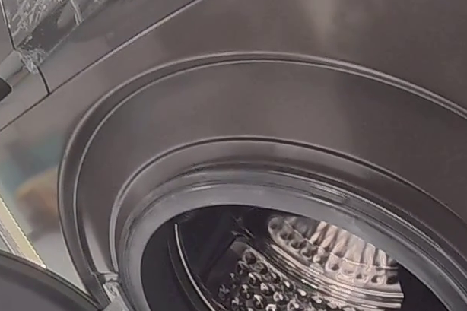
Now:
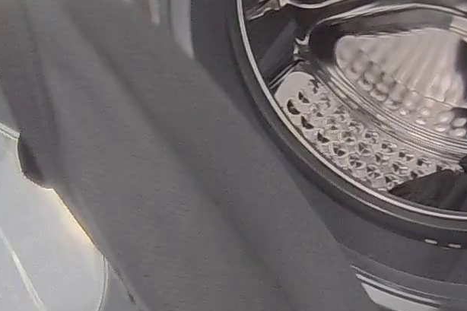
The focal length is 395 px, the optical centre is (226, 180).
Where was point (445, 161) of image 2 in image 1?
[366, 304]
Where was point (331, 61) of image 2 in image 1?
[265, 234]
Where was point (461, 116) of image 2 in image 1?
[377, 269]
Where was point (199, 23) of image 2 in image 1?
[149, 272]
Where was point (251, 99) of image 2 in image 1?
[193, 306]
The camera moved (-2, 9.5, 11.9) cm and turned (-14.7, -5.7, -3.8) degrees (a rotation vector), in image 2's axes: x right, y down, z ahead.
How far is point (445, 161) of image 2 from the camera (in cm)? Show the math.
In image 1: (366, 304)
Lens distortion: too large to triangulate
Depth: about 45.6 cm
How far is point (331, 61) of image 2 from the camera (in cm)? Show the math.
In image 1: (265, 234)
Lens distortion: too large to triangulate
Depth: about 55.1 cm
